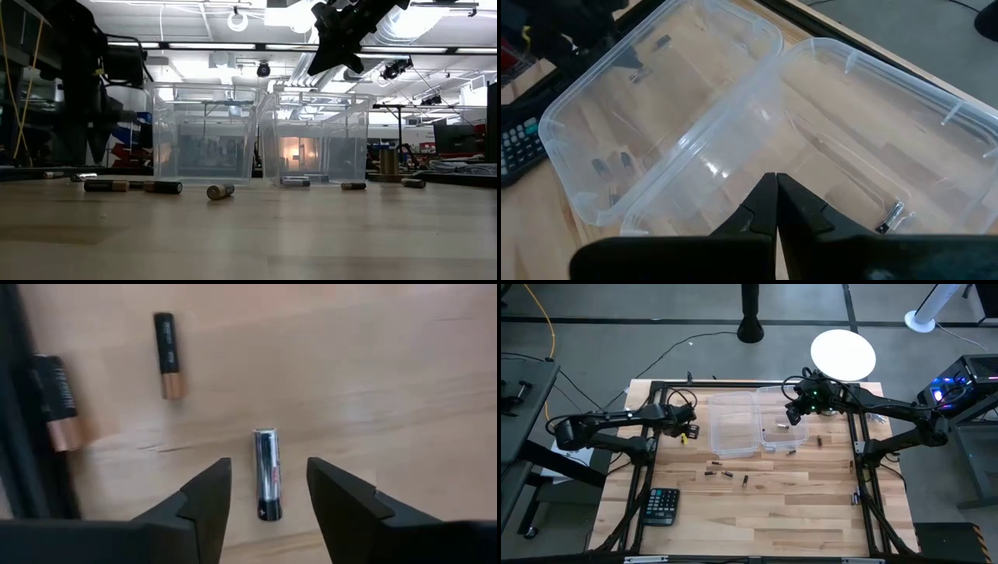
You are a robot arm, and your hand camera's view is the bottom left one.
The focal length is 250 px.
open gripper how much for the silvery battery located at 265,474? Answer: 1.2 centimetres
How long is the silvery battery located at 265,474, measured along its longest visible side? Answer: 5.0 centimetres
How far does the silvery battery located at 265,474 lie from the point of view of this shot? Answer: 13.3 centimetres
